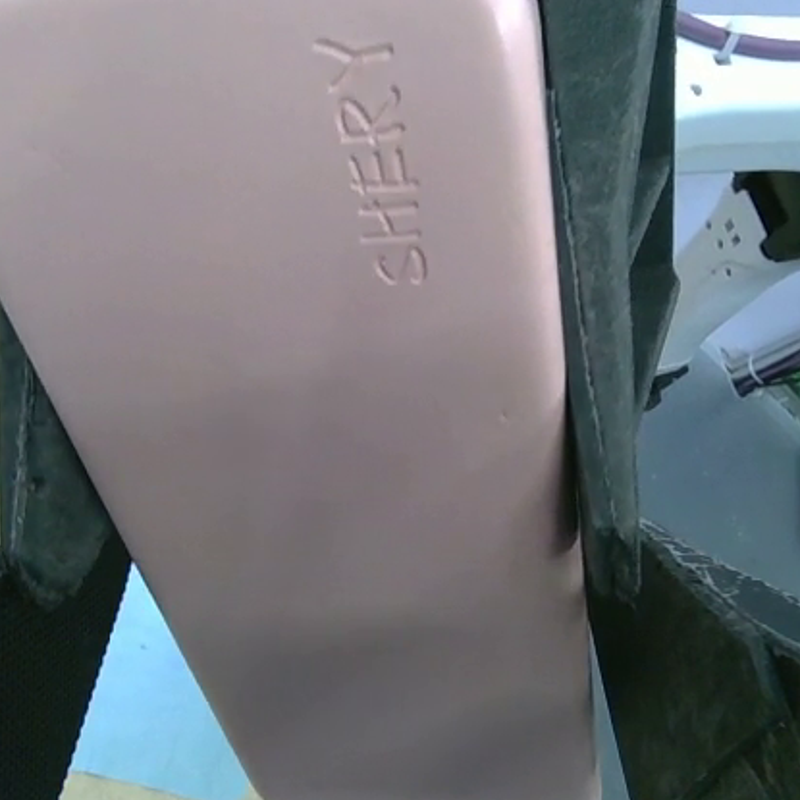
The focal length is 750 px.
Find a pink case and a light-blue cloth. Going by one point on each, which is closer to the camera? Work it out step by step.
Pink case: at (240, 145), depth ≈ 7.7 cm
Light-blue cloth: at (153, 735), depth ≈ 43.7 cm
Compare the depths: 7.7 < 43.7
Closer: pink case
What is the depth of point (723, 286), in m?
0.481
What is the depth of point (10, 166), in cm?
8.2
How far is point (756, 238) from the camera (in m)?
0.436
